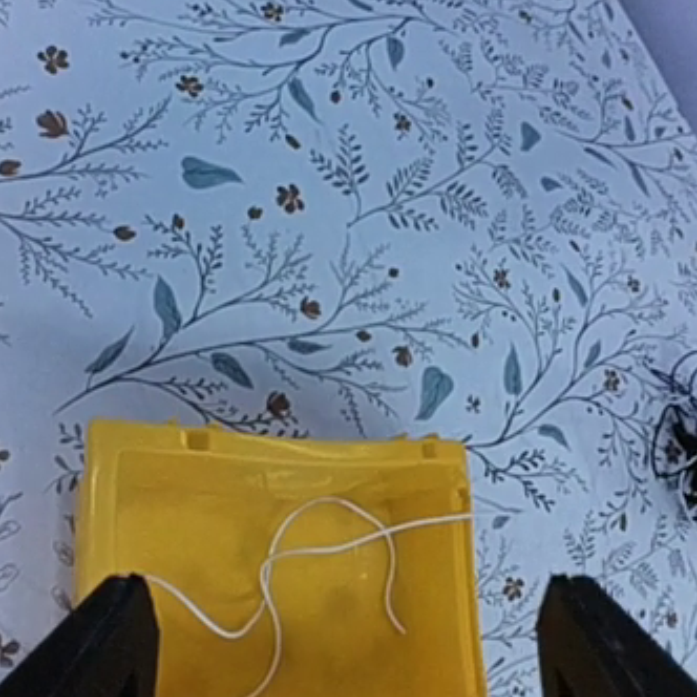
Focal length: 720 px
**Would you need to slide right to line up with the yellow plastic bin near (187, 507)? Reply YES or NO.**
NO

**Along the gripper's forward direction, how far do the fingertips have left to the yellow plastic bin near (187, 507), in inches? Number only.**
6

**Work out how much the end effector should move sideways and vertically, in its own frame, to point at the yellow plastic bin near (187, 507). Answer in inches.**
3 to the left, 5 down

